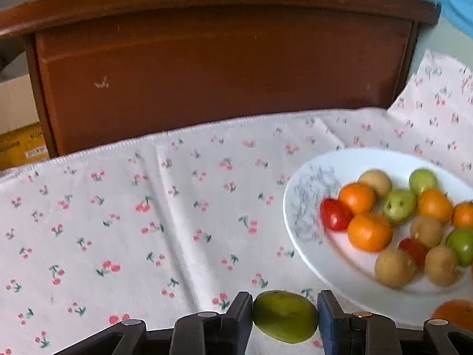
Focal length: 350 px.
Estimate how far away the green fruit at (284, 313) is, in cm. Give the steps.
Actual span ≈ 2.1 cm
Opposite edges: (278, 339), (291, 292)
Apparent span = sqrt((291 - 278)^2 + (339 - 292)^2) = 49 px
Distance from the camera = focal length * actual span / apparent span = 350 * 2.1 / 49 = 15.0 cm
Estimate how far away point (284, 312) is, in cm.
14.0
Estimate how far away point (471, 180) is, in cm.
35.9
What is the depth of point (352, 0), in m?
0.315
